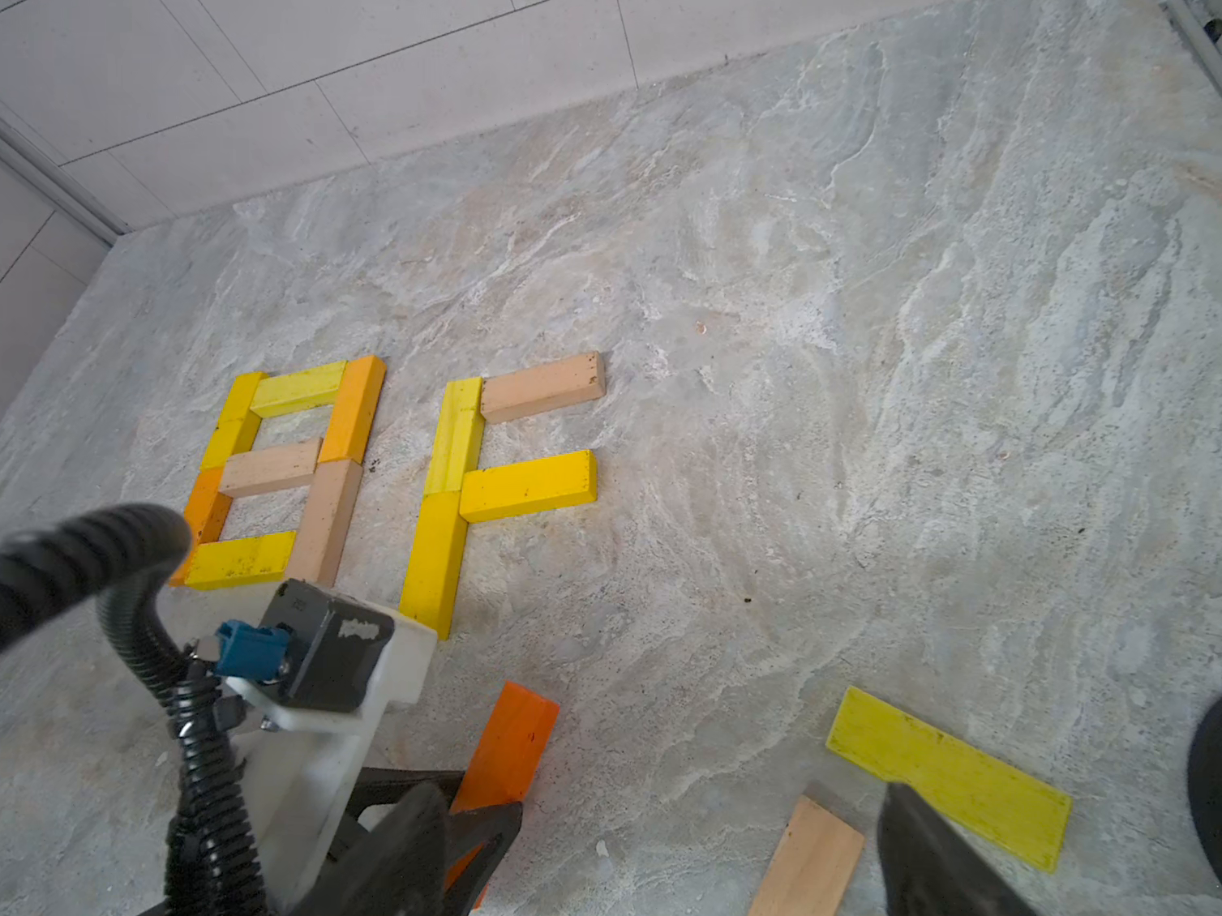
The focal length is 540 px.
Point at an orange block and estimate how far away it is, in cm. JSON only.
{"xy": [512, 745], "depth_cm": 28.5}
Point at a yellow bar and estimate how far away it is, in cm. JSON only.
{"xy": [301, 391], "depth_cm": 44.8}
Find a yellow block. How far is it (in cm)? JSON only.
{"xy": [977, 789], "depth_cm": 22.5}
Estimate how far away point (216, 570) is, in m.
0.389
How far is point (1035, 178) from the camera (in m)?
0.367
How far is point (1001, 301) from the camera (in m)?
0.334
